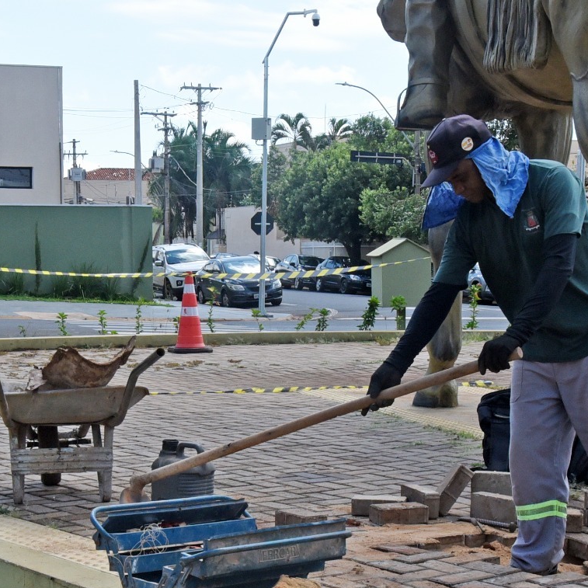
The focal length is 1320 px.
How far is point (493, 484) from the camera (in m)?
6.50
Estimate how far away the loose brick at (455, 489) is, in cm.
644.5
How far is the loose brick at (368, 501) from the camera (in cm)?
654.3
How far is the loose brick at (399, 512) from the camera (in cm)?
632.0
